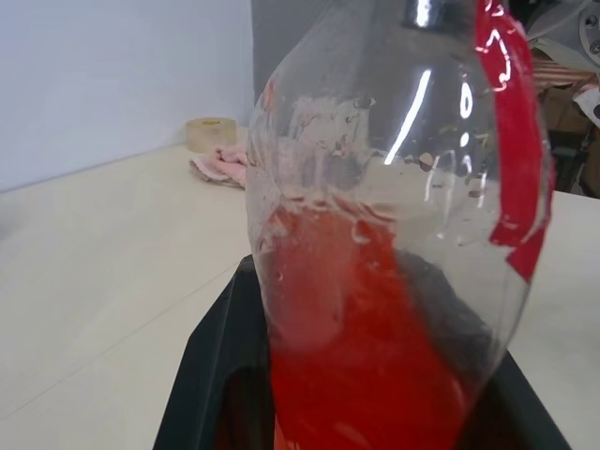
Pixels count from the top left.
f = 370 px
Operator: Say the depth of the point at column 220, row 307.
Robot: Close to 2.8 inches.
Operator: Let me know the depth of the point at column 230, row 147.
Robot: Approximately 23.5 inches.
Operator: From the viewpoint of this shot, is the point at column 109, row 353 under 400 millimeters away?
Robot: yes
